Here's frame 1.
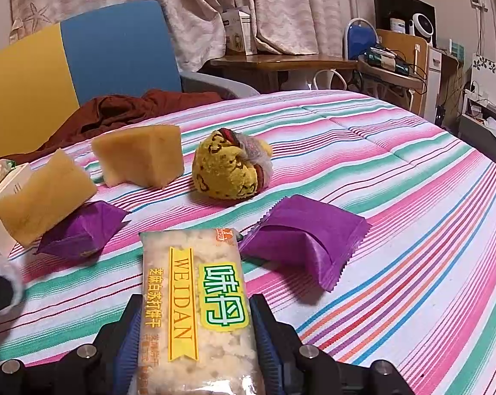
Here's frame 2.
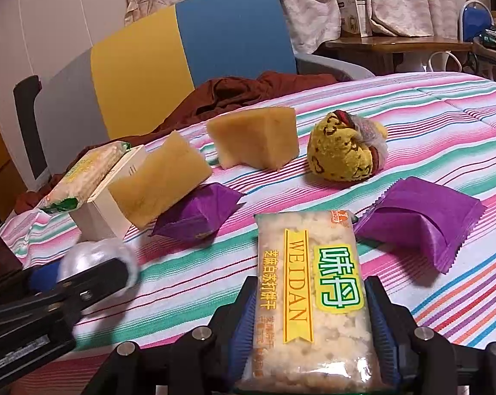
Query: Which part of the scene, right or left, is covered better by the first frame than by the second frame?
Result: right
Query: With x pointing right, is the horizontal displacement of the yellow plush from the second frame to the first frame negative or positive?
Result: negative
